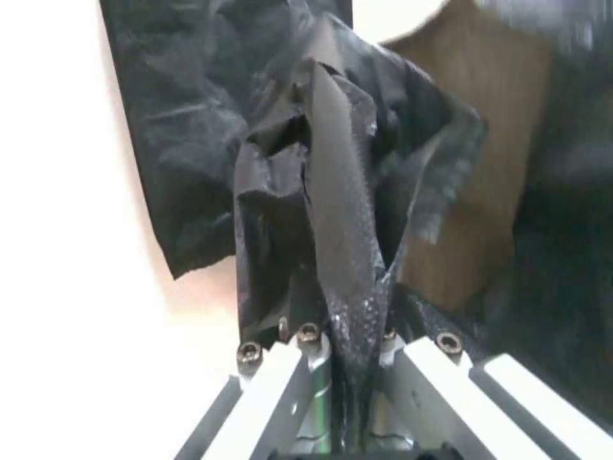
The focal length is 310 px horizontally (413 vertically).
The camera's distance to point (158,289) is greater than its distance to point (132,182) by 5.0 cm.
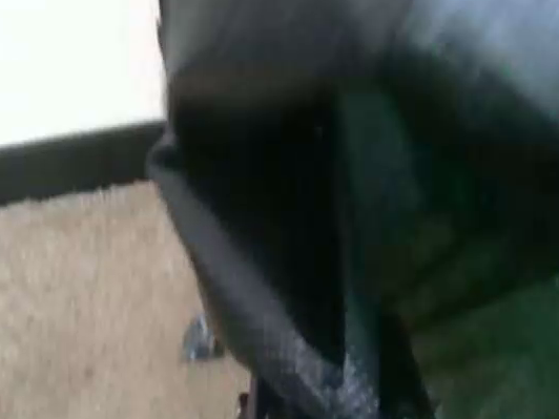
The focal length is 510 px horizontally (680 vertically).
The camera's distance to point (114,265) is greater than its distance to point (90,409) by 10.0 cm.
